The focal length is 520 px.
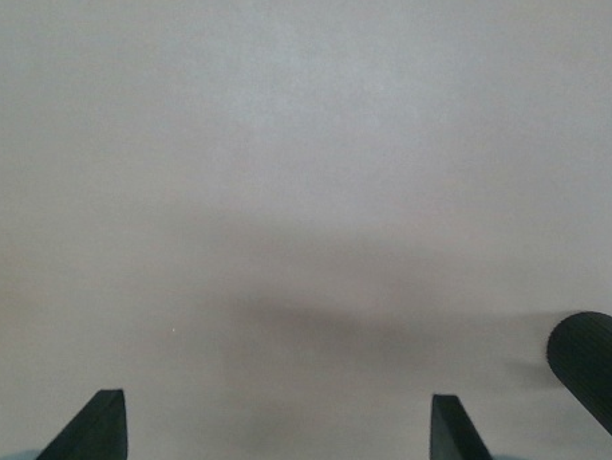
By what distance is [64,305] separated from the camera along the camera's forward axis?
0.618m

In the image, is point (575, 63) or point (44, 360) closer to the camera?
point (575, 63)

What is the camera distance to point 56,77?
57.3 centimetres

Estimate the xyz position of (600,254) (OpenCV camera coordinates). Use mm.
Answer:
(339, 28, 586)

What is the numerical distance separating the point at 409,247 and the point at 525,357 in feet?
0.639

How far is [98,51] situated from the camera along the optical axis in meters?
0.566

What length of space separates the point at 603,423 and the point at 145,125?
55.9 centimetres

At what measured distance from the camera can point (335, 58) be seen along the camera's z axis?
1.830 feet

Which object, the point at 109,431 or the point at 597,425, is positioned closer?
the point at 109,431

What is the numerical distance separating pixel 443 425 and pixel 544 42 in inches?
20.90

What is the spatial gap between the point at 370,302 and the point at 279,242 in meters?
0.127

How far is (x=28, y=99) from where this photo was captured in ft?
1.898

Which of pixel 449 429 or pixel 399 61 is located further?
pixel 399 61

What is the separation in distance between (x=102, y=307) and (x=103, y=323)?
0.065 ft

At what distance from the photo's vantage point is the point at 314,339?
61.5 centimetres

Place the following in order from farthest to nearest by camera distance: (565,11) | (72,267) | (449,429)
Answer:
1. (72,267)
2. (565,11)
3. (449,429)

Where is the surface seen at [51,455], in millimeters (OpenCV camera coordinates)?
(-60, 53, 124)

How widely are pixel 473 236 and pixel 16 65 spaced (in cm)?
54.6

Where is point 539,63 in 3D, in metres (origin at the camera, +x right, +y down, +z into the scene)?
(0.254, -0.181, 0.551)

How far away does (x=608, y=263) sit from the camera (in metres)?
0.588

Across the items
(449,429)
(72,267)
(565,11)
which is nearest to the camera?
(449,429)

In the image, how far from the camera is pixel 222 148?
1.900 ft

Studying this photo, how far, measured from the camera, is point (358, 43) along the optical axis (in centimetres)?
55.4
